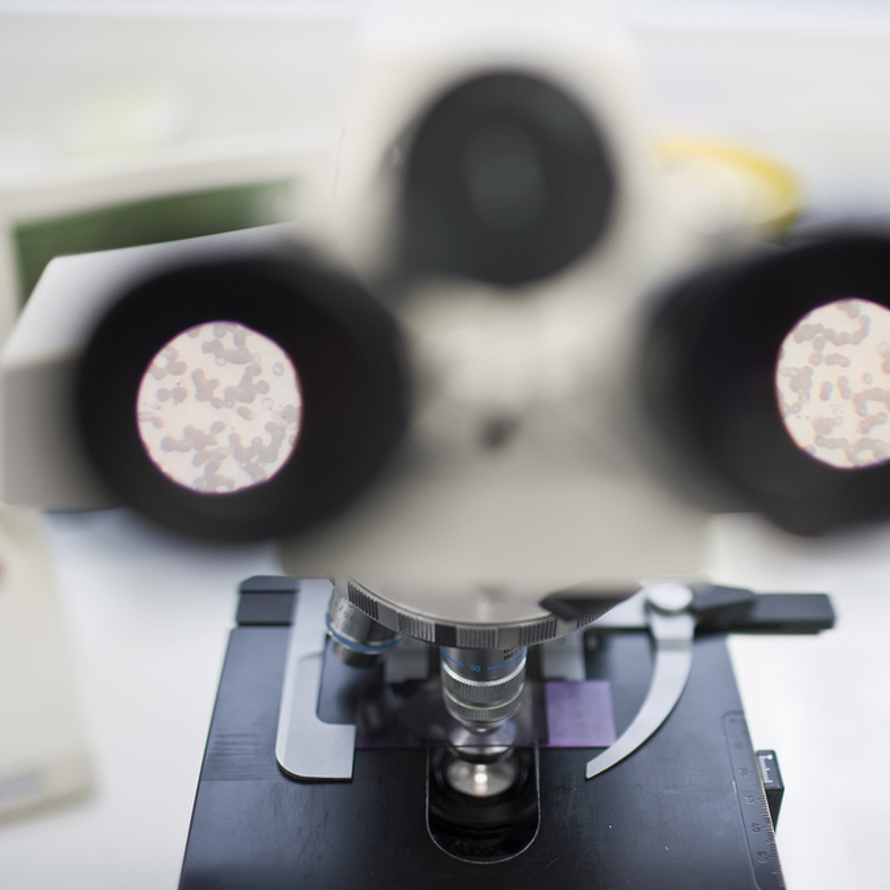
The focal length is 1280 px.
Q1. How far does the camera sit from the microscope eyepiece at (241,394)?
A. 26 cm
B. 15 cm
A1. B

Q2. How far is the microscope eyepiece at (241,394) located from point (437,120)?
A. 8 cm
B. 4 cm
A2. B

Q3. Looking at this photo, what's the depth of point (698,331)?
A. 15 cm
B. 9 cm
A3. A

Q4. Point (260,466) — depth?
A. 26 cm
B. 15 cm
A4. B

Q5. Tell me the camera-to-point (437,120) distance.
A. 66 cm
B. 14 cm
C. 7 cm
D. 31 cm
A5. B

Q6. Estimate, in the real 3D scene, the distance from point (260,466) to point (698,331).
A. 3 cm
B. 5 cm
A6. B

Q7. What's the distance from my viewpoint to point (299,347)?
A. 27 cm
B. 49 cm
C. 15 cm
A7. C

